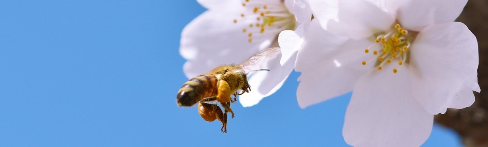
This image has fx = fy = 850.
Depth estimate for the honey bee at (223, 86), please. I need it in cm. Roughly 13.2 centimetres.
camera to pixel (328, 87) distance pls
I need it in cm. Roughly 15.4 centimetres.
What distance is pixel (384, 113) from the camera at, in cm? Roughly 15.5 centimetres.
